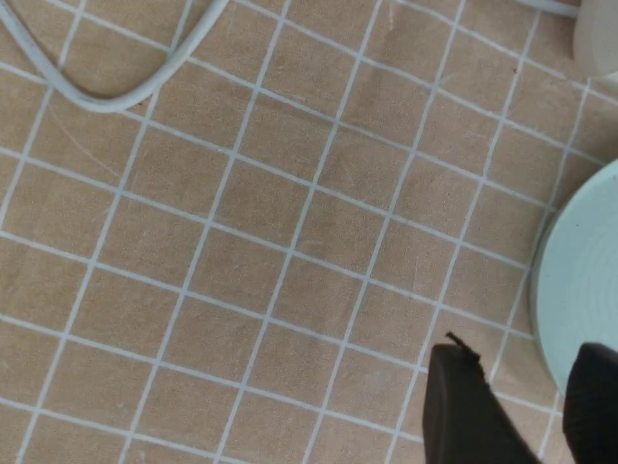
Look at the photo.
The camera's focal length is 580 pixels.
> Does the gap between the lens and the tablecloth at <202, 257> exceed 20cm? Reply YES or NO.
YES
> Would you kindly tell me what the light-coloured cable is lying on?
The tan surface with grid lines
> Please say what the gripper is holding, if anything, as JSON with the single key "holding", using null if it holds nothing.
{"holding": null}
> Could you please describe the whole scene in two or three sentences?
A tan surface with a grid of pale lines fills most of the view. A pale, round plate-like object is partly visible at the right, with part of a whitish object in the top right corner and a light-coloured cable curving in at the top left. Two dark gripper fingers reach in from the bottom right.
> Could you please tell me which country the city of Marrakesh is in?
Marrakesh is in Morocco.
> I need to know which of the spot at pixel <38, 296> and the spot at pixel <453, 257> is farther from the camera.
the spot at pixel <453, 257>
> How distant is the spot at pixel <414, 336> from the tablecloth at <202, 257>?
approximately 13.5cm
